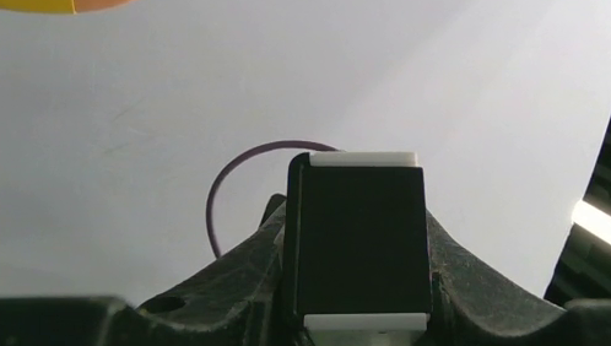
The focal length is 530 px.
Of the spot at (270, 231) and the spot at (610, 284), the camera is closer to the spot at (270, 231).
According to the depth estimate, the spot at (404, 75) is 75.2 cm from the camera.
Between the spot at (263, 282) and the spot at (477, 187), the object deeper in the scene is the spot at (477, 187).
